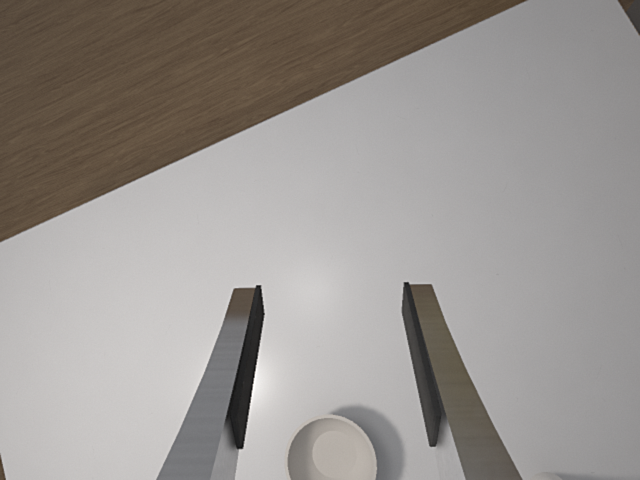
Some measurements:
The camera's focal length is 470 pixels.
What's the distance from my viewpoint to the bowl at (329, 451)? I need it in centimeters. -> 45 cm
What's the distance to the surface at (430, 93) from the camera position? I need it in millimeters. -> 494 mm
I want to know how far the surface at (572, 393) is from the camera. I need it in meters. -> 0.43 m
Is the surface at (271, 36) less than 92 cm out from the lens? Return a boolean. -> false
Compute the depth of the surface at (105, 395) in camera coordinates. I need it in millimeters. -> 501 mm
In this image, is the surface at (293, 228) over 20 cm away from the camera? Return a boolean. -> true
